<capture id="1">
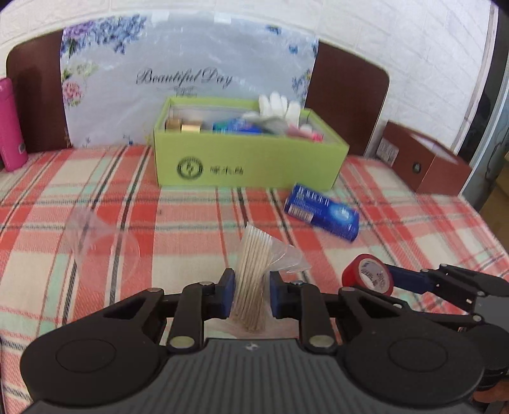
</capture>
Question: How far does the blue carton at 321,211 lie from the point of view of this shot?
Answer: 12.6 in

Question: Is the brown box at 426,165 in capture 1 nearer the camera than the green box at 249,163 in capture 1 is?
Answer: No

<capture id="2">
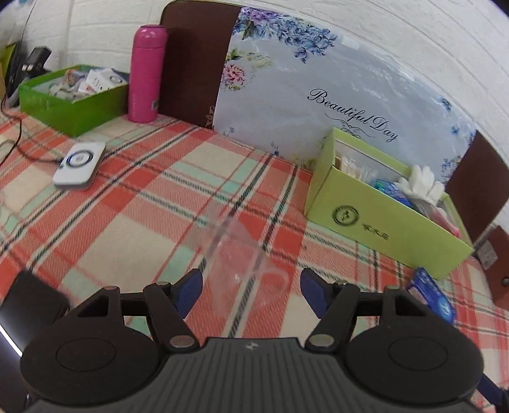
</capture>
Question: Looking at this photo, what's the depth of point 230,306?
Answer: 8.1 in

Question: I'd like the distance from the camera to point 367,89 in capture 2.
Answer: 12.4 in

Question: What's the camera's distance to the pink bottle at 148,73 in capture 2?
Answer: 13.6 in

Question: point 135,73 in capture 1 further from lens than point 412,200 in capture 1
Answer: No

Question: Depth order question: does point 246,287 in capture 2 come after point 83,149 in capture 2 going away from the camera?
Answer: No

